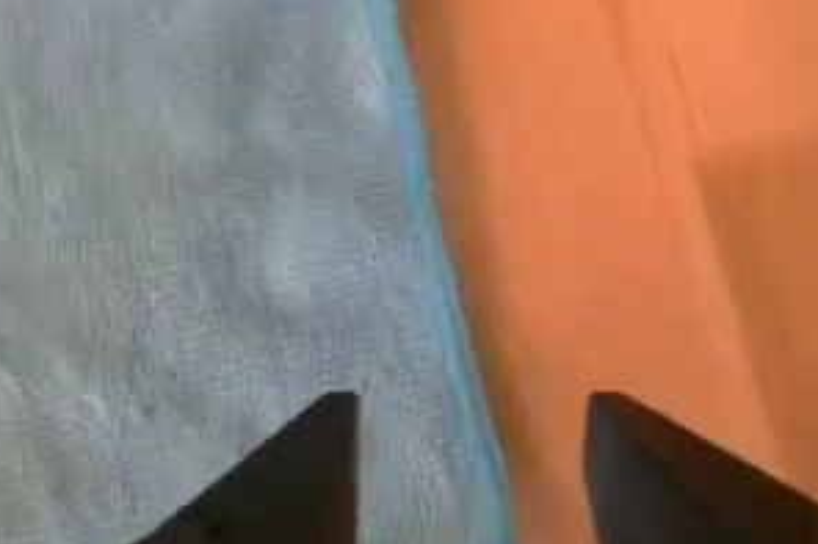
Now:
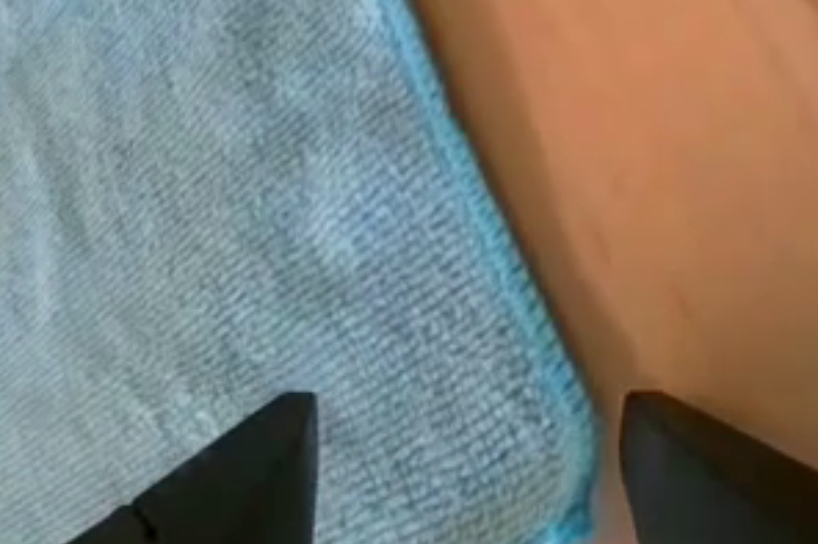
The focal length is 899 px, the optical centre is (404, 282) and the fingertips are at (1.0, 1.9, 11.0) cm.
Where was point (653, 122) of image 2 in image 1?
[591, 289]
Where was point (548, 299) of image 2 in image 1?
[485, 384]
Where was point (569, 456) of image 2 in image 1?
[485, 508]
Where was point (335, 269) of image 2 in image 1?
[283, 302]
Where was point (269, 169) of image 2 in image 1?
[229, 191]
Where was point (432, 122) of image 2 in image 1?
[416, 212]
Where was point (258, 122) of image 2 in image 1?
[224, 143]
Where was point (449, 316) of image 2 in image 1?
[390, 371]
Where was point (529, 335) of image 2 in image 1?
[464, 406]
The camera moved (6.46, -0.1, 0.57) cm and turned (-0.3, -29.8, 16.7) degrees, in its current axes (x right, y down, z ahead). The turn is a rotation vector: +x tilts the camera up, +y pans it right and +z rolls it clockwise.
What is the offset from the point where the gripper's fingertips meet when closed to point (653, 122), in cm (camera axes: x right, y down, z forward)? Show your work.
Match in image 1: (591, 289)
Lens distortion: small
Corrected for the turn = (591, 289) rotated by (0.3, 29.8, -16.7) degrees = (1182, 132)
Shift in x = 1182 - 653 = 529 px
Pixels from centre = 1182 - 404 = 778 px
Depth = (focal length * move right - pixels from centre * move ahead) / shift = (899 * 6.46 - 778 * 0.57) / 529 = (5807.54 - 443.46) / 529 = 5364.08 / 529 = 10.1 cm
Right of the camera = (x - centre x) * depth / focal length = (653 - 404) * 10.1 / 899 = 2.8 cm
Down from the camera = (y - centre y) * depth / focal length = (122 - 282) * 10.1 / 899 = -1.8 cm
From the fingertips = (right, down, depth) - fingertips = (2.8, -1.8, 10.1) - (1.0, 1.9, 11.0) = (1.8, -3.7, -0.9) cm
Between the fingers? no
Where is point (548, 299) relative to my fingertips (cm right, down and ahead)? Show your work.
Match in image 1: (485, 384)
Lens distortion: small
Corrected for the turn = (485, 384) rotated by (0.3, 29.8, -16.7) degrees = (1059, 288)
Shift in x = 1059 - 548 = 511 px
Pixels from centre = 1059 - 404 = 655 px
Depth = (focal length * move right - pixels from centre * move ahead) / shift = (899 * 6.46 - 655 * 0.57) / 511 = (5807.54 - 373.35) / 511 = 5434.19 / 511 = 10.6 cm
Right of the camera = (x - centre x) * depth / focal length = (548 - 404) * 10.6 / 899 = 1.7 cm
Down from the camera = (y - centre y) * depth / focal length = (299 - 282) * 10.6 / 899 = 0.2 cm
From the fingertips = (right, down, depth) - fingertips = (1.7, 0.2, 10.6) - (1.0, 1.9, 11.0) = (0.7, -1.7, -0.4) cm
Between the fingers? maybe
